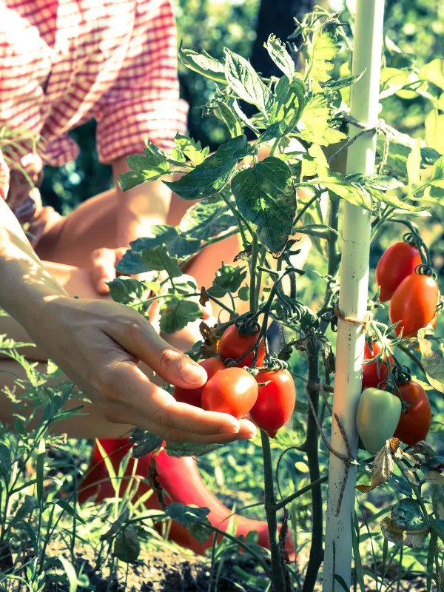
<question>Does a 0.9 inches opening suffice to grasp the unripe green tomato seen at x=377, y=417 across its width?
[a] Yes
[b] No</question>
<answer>[b] No</answer>
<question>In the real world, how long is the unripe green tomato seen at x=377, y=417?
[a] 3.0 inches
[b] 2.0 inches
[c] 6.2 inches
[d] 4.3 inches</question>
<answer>[b] 2.0 inches</answer>
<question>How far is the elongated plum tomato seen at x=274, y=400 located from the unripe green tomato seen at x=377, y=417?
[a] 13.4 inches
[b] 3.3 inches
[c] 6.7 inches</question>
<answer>[b] 3.3 inches</answer>
